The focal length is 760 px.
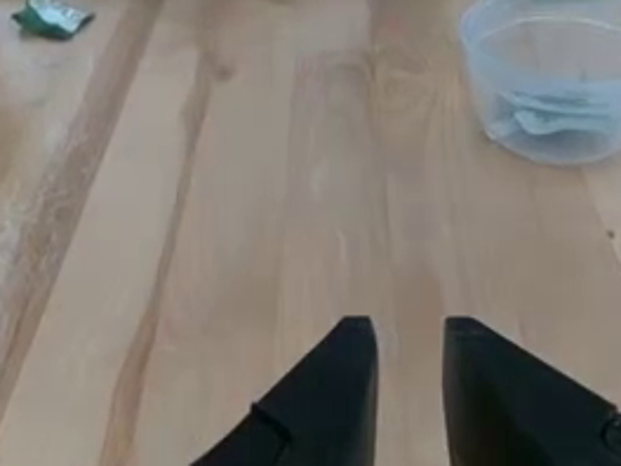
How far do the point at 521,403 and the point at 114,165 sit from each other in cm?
32.8

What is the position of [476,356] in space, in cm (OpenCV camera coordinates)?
(2.0, 1.5, 9.0)

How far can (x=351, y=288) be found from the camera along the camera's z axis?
0.31 metres

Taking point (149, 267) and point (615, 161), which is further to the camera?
point (615, 161)

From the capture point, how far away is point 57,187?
0.37 m

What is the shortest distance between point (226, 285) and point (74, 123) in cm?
15.9

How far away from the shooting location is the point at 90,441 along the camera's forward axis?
25.9 cm

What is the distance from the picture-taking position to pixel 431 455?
0.814 feet

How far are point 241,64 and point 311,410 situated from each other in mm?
394

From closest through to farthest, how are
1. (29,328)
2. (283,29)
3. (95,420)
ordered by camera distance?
(95,420)
(29,328)
(283,29)

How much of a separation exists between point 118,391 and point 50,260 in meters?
0.08

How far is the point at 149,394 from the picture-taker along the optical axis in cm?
27.2

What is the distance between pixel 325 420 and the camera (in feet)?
0.24

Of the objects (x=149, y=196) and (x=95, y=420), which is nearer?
(x=95, y=420)

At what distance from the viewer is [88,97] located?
0.43 meters

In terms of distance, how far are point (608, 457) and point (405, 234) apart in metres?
0.27

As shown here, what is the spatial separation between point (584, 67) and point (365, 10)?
164 mm

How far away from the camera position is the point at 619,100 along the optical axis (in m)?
0.33

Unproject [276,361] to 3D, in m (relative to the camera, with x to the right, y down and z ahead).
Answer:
(-0.012, 0.047, 0.280)

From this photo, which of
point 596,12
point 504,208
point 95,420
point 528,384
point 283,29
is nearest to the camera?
point 528,384

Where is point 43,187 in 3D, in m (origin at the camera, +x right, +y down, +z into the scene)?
(-0.128, -0.022, 0.368)

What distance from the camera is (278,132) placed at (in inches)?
15.45

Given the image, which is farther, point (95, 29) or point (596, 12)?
point (95, 29)
